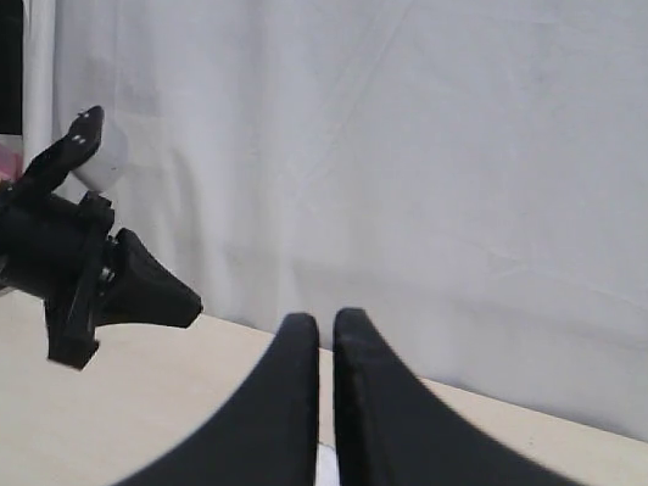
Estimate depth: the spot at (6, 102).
Roughly 43.2 in
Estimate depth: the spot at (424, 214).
Roughly 28.7 in
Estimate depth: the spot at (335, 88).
Roughly 28.5 in
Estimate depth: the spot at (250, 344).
Roughly 33.2 in
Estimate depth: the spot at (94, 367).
Roughly 30.3 in
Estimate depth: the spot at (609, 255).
Roughly 26.0 in
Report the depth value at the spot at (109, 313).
Roughly 14.3 in
